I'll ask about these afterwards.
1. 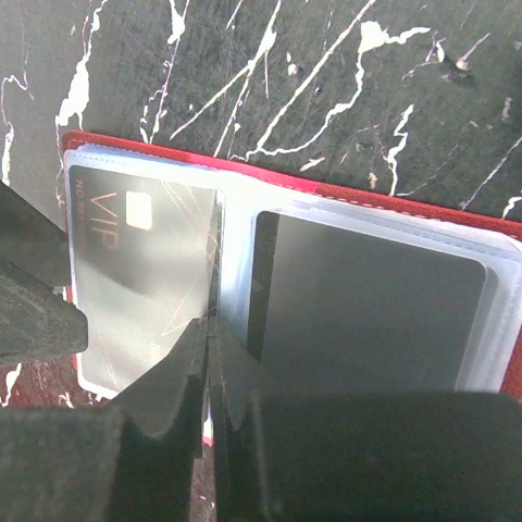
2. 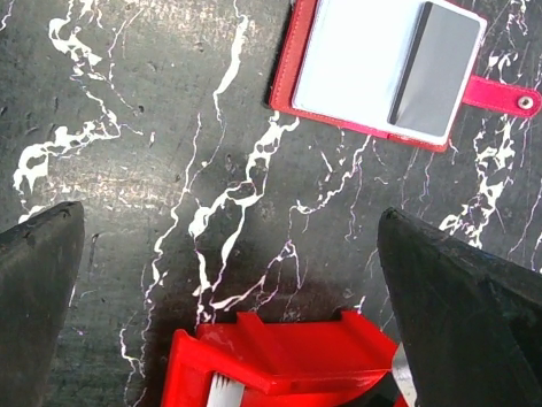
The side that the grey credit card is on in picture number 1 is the left.
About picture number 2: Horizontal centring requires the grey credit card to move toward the left.
